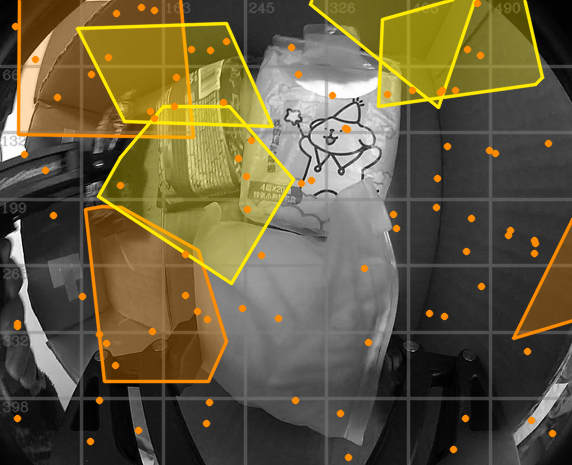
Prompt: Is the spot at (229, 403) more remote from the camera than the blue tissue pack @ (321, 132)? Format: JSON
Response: {"result": true}

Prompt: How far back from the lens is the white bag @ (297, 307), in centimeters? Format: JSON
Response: {"result_cm": 7.7}

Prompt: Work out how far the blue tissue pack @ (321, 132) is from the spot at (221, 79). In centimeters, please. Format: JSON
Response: {"result_cm": 9.2}

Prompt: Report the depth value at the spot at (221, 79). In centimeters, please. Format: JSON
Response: {"result_cm": 11.6}

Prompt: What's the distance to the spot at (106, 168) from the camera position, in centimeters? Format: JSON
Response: {"result_cm": 10.7}

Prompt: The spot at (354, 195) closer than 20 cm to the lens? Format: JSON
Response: {"result": true}

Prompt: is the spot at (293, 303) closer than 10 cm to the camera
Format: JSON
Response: {"result": true}

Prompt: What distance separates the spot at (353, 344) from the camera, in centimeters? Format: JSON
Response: {"result_cm": 7.0}

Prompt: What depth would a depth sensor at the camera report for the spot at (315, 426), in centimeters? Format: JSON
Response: {"result_cm": 7.5}

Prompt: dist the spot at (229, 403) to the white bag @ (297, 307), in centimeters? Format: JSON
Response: {"result_cm": 10.5}

